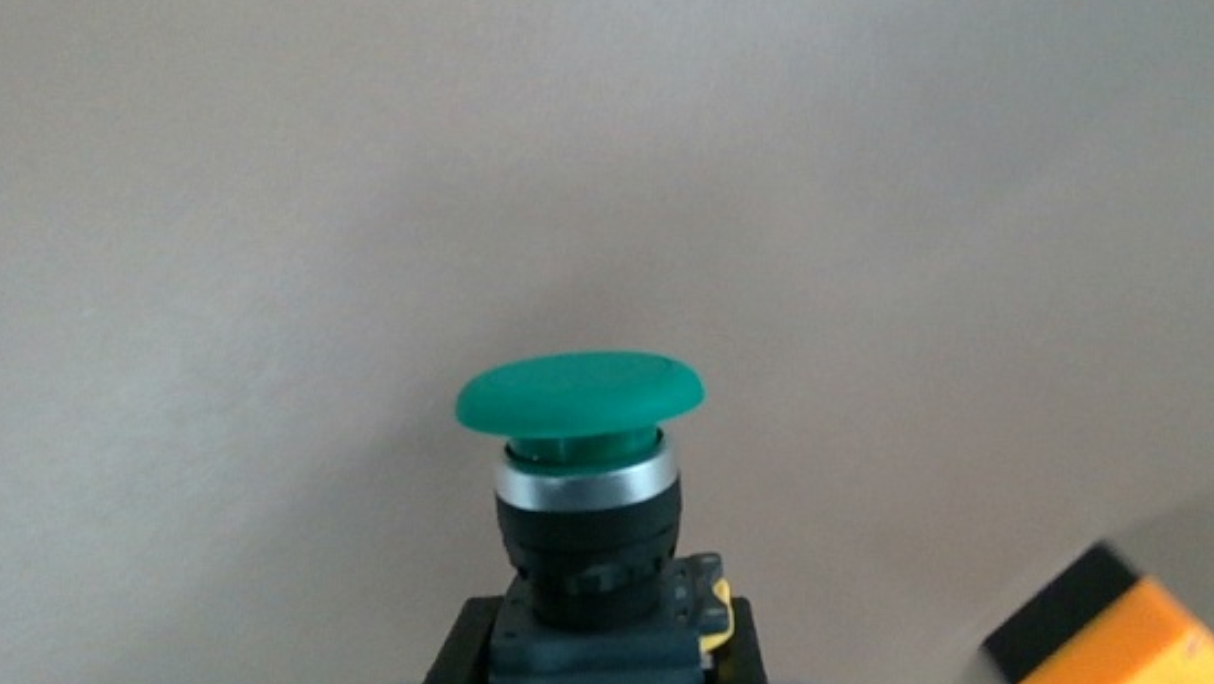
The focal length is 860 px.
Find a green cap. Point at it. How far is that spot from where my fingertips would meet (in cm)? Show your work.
Where the fingertips would meet: pixel (605, 640), depth ≈ 16.4 cm
Green cap: pixel (580, 397), depth ≈ 13.1 cm
Ahead = object depth - fingertip depth = 13.1 - 16.4 = -3.3 cm
Right of the fingertips ≈ -0.2 cm
Down from the fingertips ≈ -4.9 cm
Total distance = sqrt(ahead^2 + right^2 + down^2) = sqrt((-3.3)^2 + (-0.2)^2 + (-4.9)^2) = 5.9 cm
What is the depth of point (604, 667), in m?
0.129
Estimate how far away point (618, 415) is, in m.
0.128
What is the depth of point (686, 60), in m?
0.302
